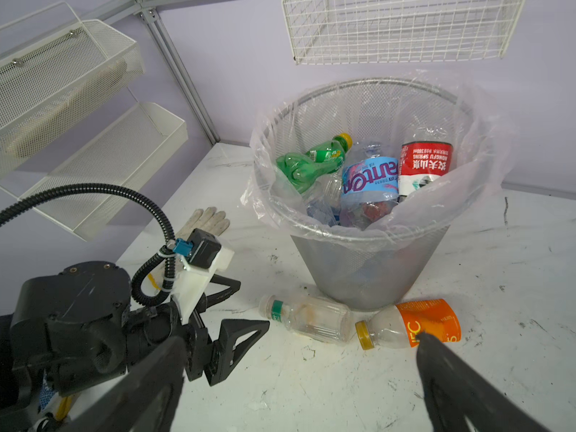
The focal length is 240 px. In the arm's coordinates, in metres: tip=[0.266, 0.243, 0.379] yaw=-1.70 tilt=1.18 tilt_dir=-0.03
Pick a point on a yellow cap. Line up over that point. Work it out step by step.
Yellow cap: pixel (362, 329)
Spot straight below the gripper: (349, 408)
Offset right in the image ≈ 0.036 m
Offset up in the image ≈ 0.091 m
Image right, in the arm's axes = (cos(yaw), sin(yaw)) = (cos(-1.70), sin(-1.70)) = (-0.129, -0.992)
Image up, in the arm's axes = (-sin(yaw), cos(yaw)) = (0.992, -0.129)
Move = offset right × image right + offset up × image up = 0.036 × (-0.129, -0.992) + 0.091 × (0.992, -0.129) = (0.086, -0.047) m
Target = tip + move = (0.266, 0.243) + (0.086, -0.047) = (0.352, 0.196) m
Length of the move = √(0.086² + (-0.047)²) = 0.098 m
Lined up already (within 0.02 m)? 0.098 ≥ 0.02, so no
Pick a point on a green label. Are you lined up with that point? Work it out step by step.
Green label: pixel (278, 303)
Spot straight below the gripper: (349, 408)
Offset right in the image ≈ -0.104 m
Offset up in the image ≈ 0.140 m
Image right, in the arm's axes = (cos(yaw), sin(yaw)) = (cos(-1.70), sin(-1.70)) = (-0.129, -0.992)
Image up, in the arm's axes = (-sin(yaw), cos(yaw)) = (0.992, -0.129)
Move = offset right × image right + offset up × image up = -0.104 × (-0.129, -0.992) + 0.140 × (0.992, -0.129) = (0.152, 0.085) m
Target = tip + move = (0.266, 0.243) + (0.152, 0.085) = (0.418, 0.328) m
Length of the move = √(0.152² + 0.085²) = 0.174 m
Lined up (within 0.02 m)? 0.174 ≥ 0.02, so no
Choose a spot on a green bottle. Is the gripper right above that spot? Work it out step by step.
Green bottle: pixel (333, 149)
Spot straight below the gripper: (349, 408)
Offset right in the image ≈ 0.031 m (measured in the arm's xy plane; from this camera angle, the point appears left of the landing spot)
Offset up in the image ≈ 0.282 m
Image right, in the arm's axes = (cos(yaw), sin(yaw)) = (cos(-1.70), sin(-1.70)) = (-0.129, -0.992)
Image up, in the arm's axes = (-sin(yaw), cos(yaw)) = (0.992, -0.129)
Move = offset right × image right + offset up × image up = 0.031 × (-0.129, -0.992) + 0.282 × (0.992, -0.129) = (0.276, -0.067) m
Target = tip + move = (0.266, 0.243) + (0.276, -0.067) = (0.542, 0.176) m
Length of the move = √(0.276² + (-0.067)²) = 0.284 m
Lined up (within 0.02 m)? 0.284 ≥ 0.02, so no
